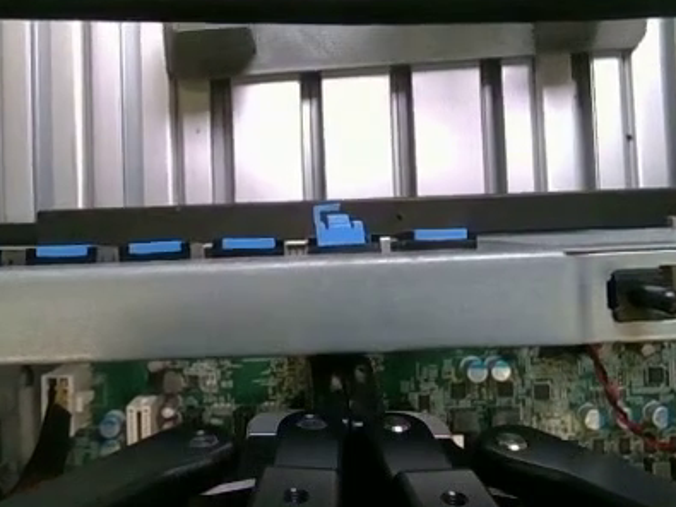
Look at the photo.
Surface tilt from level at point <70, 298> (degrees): 2°
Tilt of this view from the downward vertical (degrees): 4°
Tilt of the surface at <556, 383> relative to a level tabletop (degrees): 2°
